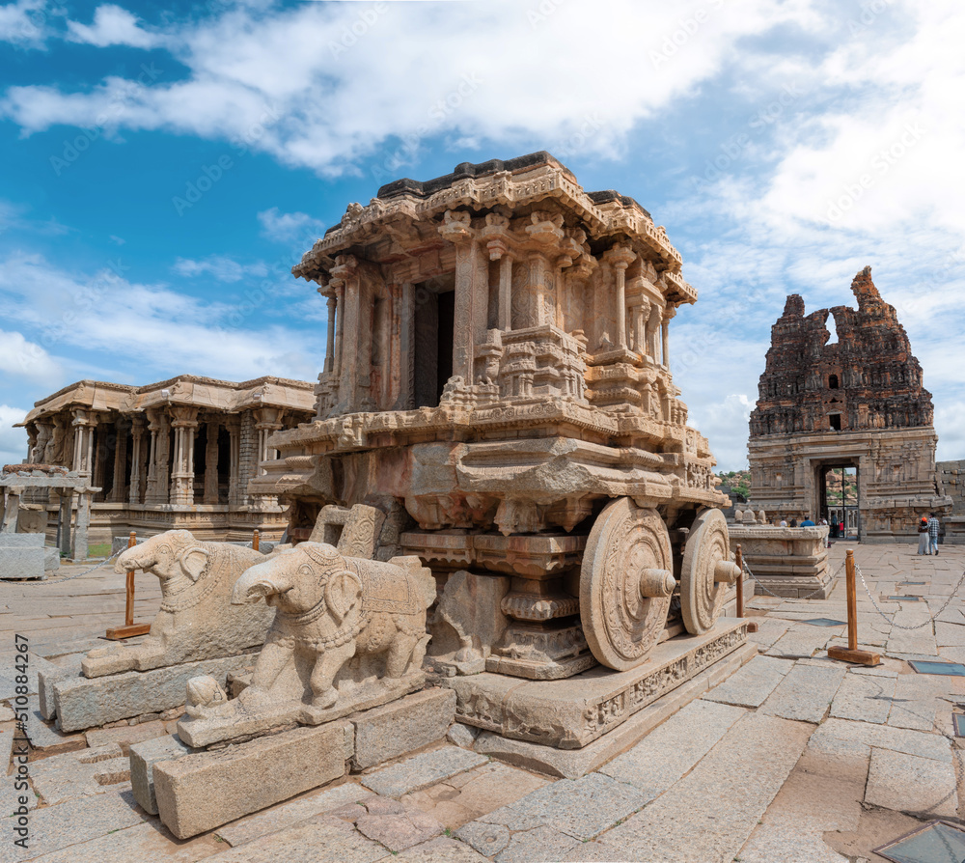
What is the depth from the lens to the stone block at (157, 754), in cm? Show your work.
Edges: (158, 737), (158, 814)
Real size across the line of sight ≈ 36.4 cm
Apparent size = 814 - 737 = 77 px
Focal length ≈ 610 px
Depth = focal length · real size / apparent size = 610 · 36.4 / 77 = 288.4 cm
